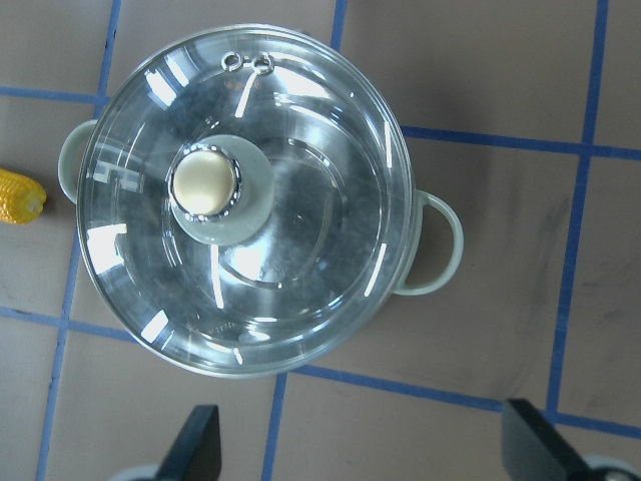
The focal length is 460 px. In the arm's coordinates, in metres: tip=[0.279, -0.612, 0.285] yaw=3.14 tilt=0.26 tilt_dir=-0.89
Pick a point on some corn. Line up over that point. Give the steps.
Corn: at (23, 195)
Spot straight below the gripper: (386, 334)
Gap right in the image ≈ -0.353 m
Gap up in the image ≈ 0.139 m
Image right, in the arm's axes = (cos(yaw), sin(yaw)) = (cos(3.14), sin(3.14)) = (-1.000, 0.002)
Image up, in the arm's axes = (-sin(yaw), cos(yaw)) = (-0.002, -1.000)
Move = gap right × image right + gap up × image up = -0.353 × (-1.000, 0.002) + 0.139 × (-0.002, -1.000) = (0.353, -0.140) m
Goal = tip + move = (0.279, -0.612) + (0.353, -0.140) = (0.632, -0.752) m
Length of the move = √(0.353² + (-0.140)²) = 0.380 m
Lined up before the move (within 0.02 m)? 0.380 ≥ 0.02, so no
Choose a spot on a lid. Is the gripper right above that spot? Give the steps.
Lid: at (245, 192)
Spot straight below the gripper: (386, 334)
Gap right in the image ≈ -0.070 m
Gap up in the image ≈ 0.098 m
Image right, in the arm's axes = (cos(yaw), sin(yaw)) = (cos(3.14), sin(3.14)) = (-1.000, 0.002)
Image up, in the arm's axes = (-sin(yaw), cos(yaw)) = (-0.002, -1.000)
Move = gap right × image right + gap up × image up = -0.070 × (-1.000, 0.002) + 0.098 × (-0.002, -1.000) = (0.070, -0.098) m
Goal = tip + move = (0.279, -0.612) + (0.070, -0.098) = (0.349, -0.710) m
Length of the move = √(0.070² + (-0.098)²) = 0.120 m
Lined up (within 0.02 m)? 0.120 ≥ 0.02, so no
